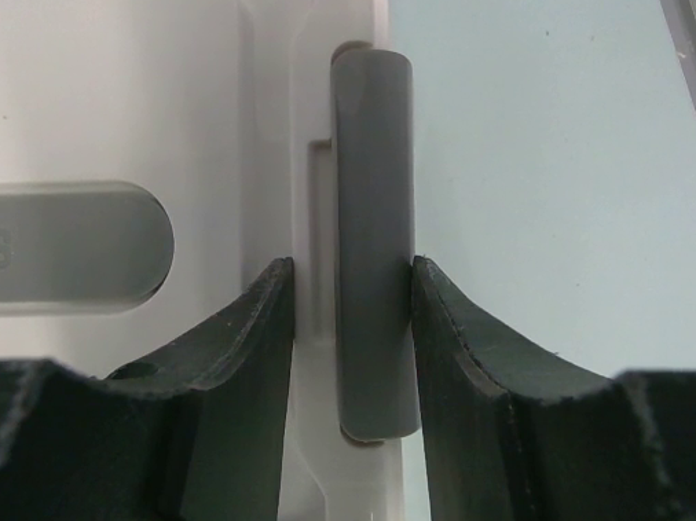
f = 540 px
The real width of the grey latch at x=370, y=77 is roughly 2.2 centimetres.
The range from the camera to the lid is 16.4 centimetres.
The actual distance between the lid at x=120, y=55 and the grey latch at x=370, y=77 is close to 7.8 centimetres.
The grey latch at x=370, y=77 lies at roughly 15.4 centimetres from the camera.
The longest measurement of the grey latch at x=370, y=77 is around 10.9 centimetres.
